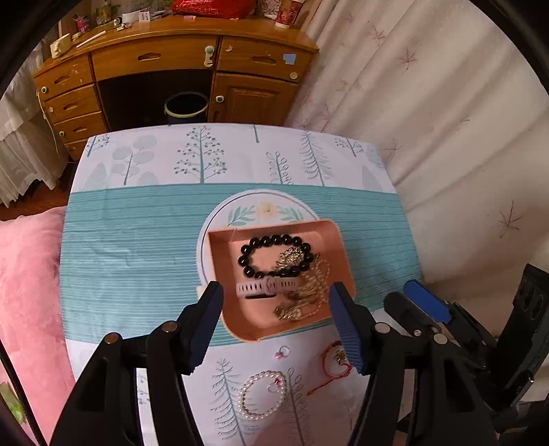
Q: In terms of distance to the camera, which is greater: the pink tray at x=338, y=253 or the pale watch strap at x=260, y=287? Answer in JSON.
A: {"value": "pink tray"}
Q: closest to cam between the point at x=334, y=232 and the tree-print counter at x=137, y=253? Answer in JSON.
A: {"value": "tree-print counter at x=137, y=253"}
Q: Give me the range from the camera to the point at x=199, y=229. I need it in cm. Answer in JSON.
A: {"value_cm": 28.1}
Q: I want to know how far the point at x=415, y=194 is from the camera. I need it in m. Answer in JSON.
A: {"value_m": 0.399}
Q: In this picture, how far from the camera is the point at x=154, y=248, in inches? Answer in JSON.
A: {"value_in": 9.9}
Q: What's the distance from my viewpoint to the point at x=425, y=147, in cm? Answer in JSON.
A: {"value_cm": 34.3}
